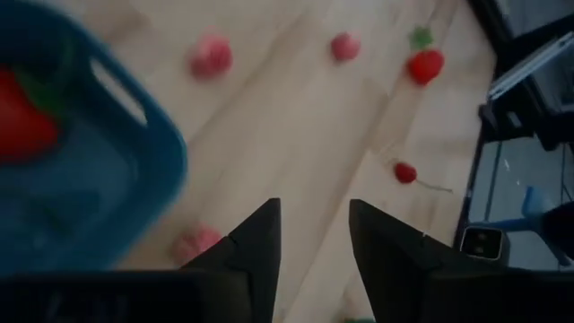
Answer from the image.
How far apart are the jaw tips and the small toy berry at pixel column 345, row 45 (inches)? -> Around 8.8 inches.
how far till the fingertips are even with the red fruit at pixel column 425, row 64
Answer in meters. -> Around 0.288 meters.
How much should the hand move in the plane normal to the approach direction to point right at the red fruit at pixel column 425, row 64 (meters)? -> 0.160 meters right, then 0.050 meters up.
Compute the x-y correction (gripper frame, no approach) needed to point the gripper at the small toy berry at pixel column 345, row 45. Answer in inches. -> 1.7 inches right, then 2.7 inches up.
